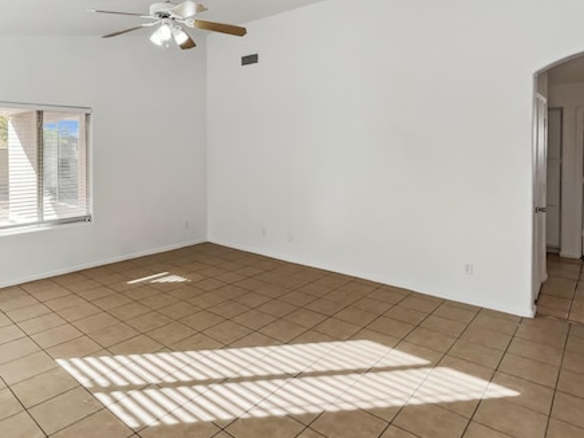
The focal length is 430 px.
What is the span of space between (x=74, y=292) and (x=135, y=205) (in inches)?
71.9

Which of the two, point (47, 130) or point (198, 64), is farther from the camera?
point (198, 64)

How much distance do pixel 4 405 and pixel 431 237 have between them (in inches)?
163

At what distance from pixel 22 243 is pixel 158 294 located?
6.12 ft

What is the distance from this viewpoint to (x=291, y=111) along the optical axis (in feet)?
19.4

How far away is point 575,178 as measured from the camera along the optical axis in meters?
6.76

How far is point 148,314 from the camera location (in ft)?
13.5

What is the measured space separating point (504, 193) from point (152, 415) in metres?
3.69

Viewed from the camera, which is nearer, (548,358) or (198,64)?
(548,358)

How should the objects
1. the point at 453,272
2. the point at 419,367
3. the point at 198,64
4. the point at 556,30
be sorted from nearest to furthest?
the point at 419,367
the point at 556,30
the point at 453,272
the point at 198,64

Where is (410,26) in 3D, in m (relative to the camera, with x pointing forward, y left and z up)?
(4.75, -1.25, 2.06)

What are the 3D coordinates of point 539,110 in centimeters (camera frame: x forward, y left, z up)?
(464, -252, 111)

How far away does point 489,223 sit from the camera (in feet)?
14.5

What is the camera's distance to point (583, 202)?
22.0 feet

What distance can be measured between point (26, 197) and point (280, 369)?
3961 millimetres

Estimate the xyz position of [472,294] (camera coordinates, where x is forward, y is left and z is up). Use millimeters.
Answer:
(4579, -1847, -781)

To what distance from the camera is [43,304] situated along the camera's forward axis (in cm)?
428

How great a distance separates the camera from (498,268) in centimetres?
439

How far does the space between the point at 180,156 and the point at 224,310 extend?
10.8ft

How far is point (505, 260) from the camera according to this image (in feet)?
14.2

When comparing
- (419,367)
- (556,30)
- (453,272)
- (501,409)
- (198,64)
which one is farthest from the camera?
(198,64)

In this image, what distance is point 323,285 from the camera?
5.09 metres
